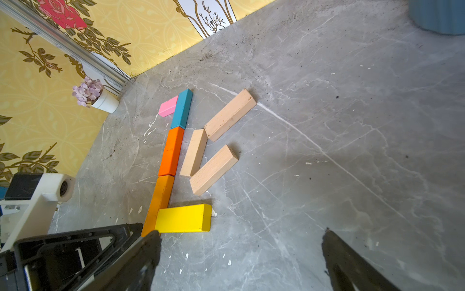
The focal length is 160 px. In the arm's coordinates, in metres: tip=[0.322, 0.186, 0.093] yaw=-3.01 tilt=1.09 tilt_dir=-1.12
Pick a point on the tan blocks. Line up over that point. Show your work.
Tan blocks: at (213, 170)
Where the gripper would land: (284, 245)
Error right in the picture ≈ -0.082 m
Error up in the picture ≈ 0.083 m
Picture right, in the arm's axes = (cos(yaw), sin(yaw)) = (cos(-3.01), sin(-3.01)) = (-0.991, -0.131)
Picture up, in the arm's axes = (-sin(yaw), cos(yaw)) = (0.131, -0.991)
Move = error right × picture right + error up × picture up = -0.082 × (-0.991, -0.131) + 0.083 × (0.131, -0.991) = (0.092, -0.072) m
Target = tip + move = (0.322, 0.186) + (0.092, -0.072) = (0.414, 0.114) m
Distance to move = √(0.092² + (-0.072)²) = 0.117 m
Lined up already (within 0.02 m)? 0.117 ≥ 0.02, so no
